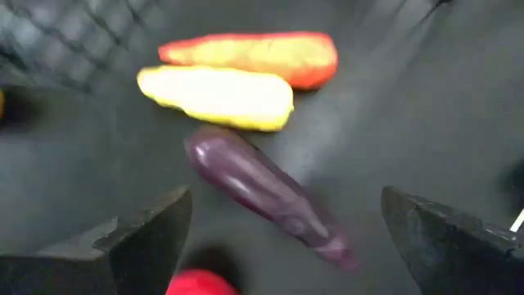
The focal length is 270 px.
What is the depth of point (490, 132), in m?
0.23
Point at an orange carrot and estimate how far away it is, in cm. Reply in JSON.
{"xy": [255, 56], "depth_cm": 19.8}
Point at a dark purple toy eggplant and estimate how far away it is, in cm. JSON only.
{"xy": [266, 192], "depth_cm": 18.1}
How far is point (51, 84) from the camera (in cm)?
22.1
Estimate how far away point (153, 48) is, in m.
0.23
